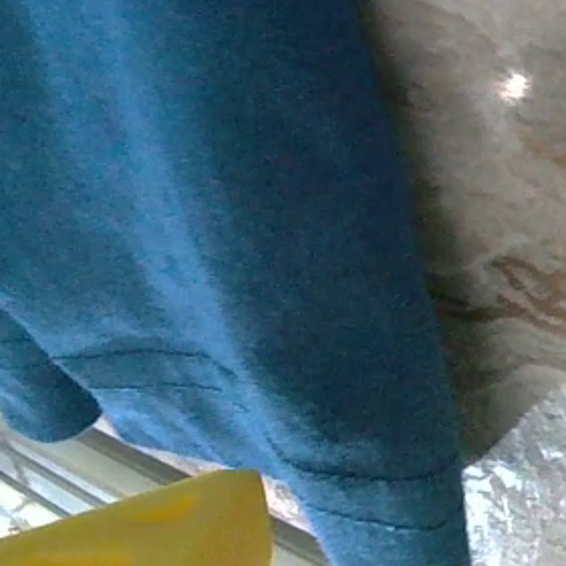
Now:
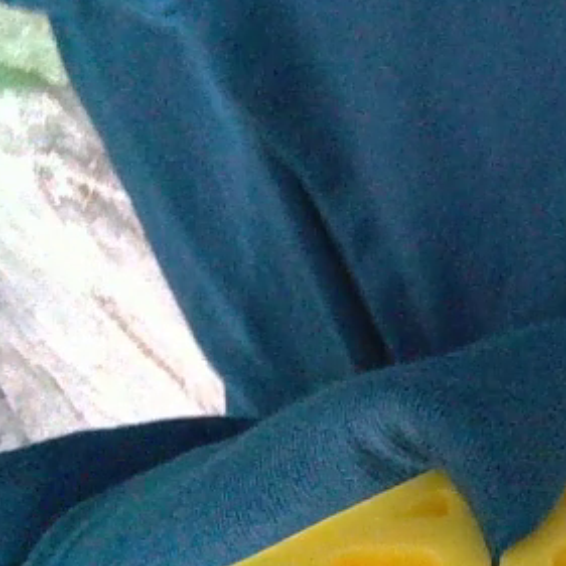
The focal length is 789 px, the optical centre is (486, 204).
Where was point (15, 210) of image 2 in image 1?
out of view
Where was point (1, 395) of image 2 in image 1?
out of view
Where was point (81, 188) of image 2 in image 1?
out of view
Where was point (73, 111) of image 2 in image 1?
out of view
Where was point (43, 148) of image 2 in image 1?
out of view
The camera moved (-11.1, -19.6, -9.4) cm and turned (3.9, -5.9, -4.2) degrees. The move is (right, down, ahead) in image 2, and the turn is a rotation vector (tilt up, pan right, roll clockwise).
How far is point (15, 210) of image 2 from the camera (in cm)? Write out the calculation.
In image 1: out of view, so can't triangulate
Estimated depth ≈ 38.8 cm
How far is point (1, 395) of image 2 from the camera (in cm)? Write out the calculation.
In image 1: out of view, so can't triangulate
Estimated depth ≈ 68.2 cm
